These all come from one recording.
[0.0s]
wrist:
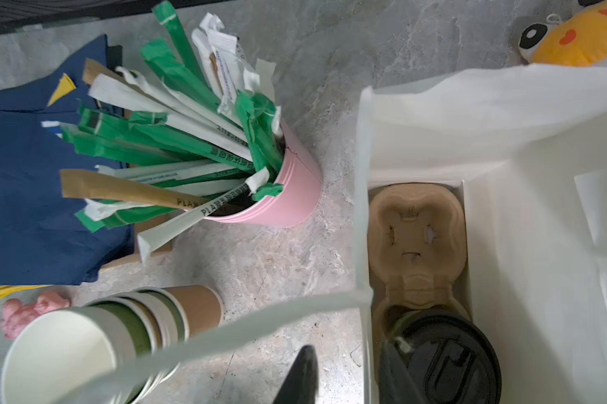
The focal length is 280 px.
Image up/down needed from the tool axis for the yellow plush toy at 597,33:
up
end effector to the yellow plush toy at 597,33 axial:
25.8 cm
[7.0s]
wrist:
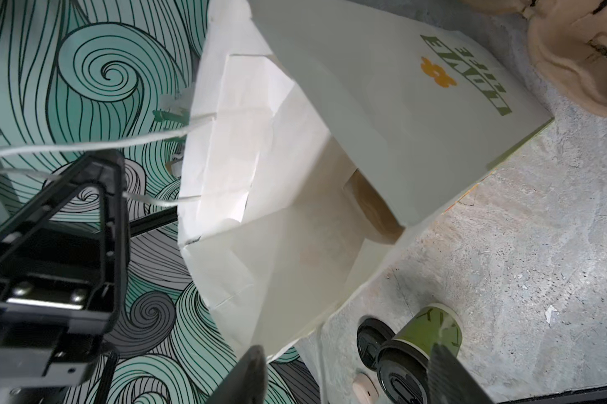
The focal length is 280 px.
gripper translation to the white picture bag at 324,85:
0.6 cm to the left; 7.7 cm up; 4.5 cm forward
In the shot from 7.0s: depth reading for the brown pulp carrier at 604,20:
20.3 cm
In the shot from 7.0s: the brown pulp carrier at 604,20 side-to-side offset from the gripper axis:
19.0 cm to the right
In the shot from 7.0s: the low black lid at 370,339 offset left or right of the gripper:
4.6 cm to the right
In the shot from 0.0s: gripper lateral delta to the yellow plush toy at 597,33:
25.5 cm to the right
